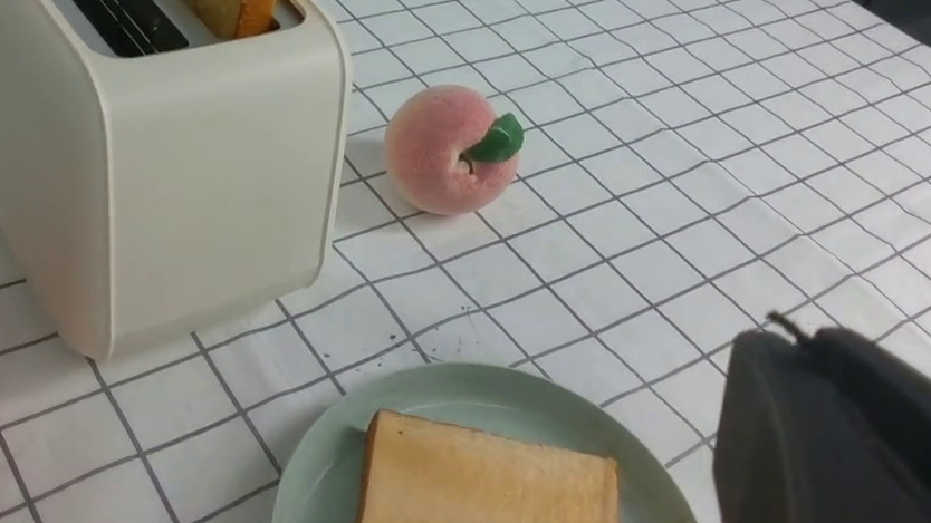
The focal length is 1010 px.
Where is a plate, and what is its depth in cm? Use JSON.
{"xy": [493, 399], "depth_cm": 49.0}
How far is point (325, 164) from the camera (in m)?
0.452
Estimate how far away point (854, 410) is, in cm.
9.7
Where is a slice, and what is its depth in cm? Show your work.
Pixel: (459, 483)
Edge pixels: (364, 473), (615, 473)
Apparent size = 615 - 364 = 251 px
Actual size ≈ 10.9 cm
Depth = focal length · actual size / apparent size = 1010 · 10.9 / 251 = 43.9 cm
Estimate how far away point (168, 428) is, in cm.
44.4
